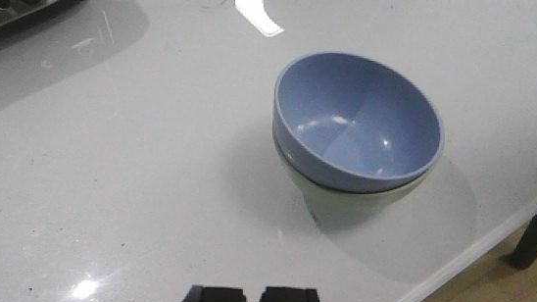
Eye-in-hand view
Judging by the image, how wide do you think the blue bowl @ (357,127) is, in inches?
5.0in
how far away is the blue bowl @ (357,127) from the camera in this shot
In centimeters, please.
42.2cm
